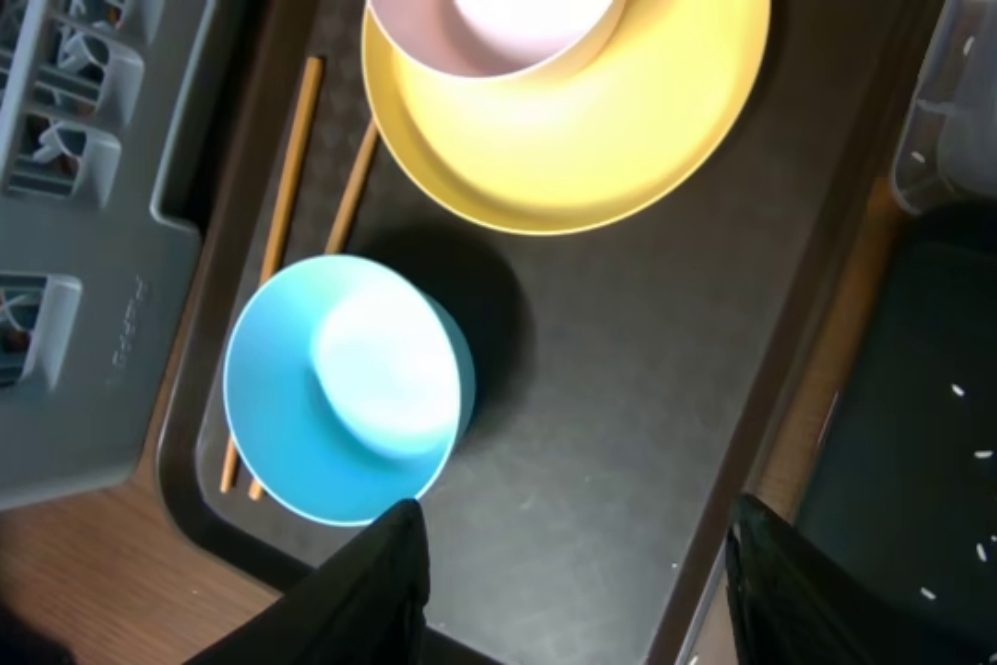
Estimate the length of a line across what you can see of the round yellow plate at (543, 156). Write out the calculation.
Actual span: about 16.5 cm
Edges: (380, 127), (738, 110)
Span in pixels = sqrt((738 - 380)^2 + (127 - 110)^2) = 358 px
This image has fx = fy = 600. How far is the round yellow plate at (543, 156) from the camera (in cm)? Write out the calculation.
Depth = focal length * actual span / span in pixels = 600 * 16.5 / 358 = 27.7 cm
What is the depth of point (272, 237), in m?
0.317
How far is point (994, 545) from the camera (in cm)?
24.4
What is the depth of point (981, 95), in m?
0.231
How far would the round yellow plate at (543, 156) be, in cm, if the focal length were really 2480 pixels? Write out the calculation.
Depth = focal length * actual span / span in pixels = 2480 * 16.5 / 358 = 114.3 cm
